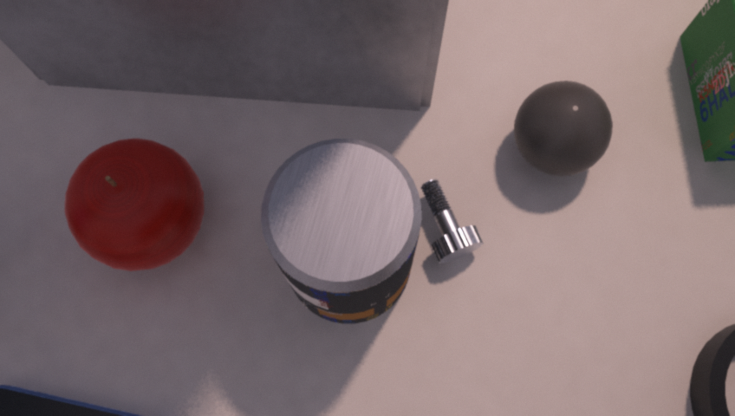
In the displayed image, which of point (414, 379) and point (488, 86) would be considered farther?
point (488, 86)

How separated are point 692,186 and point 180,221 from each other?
31.0cm

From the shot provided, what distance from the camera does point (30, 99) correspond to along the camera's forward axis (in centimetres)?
45.4

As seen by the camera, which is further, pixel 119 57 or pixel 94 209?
pixel 119 57

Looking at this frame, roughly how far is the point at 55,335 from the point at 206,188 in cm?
12.3

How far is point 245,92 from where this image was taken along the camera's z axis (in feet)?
1.46

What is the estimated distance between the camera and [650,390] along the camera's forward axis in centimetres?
39.6

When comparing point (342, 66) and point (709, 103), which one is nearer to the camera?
point (342, 66)

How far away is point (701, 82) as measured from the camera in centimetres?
43.5

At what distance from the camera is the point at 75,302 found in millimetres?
414

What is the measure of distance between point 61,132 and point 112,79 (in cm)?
4.8

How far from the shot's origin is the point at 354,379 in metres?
0.40

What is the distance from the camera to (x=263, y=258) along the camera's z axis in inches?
16.57

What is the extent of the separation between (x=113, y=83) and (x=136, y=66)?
0.116ft

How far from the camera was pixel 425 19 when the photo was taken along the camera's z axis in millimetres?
348

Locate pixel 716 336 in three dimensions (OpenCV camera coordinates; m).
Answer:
(0.201, 0.074, 0.398)

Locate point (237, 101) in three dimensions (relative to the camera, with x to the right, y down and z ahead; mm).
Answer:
(-85, -69, 452)

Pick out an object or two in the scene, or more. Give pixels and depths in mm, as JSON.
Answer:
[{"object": "bolt", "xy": [449, 226], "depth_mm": 405}]
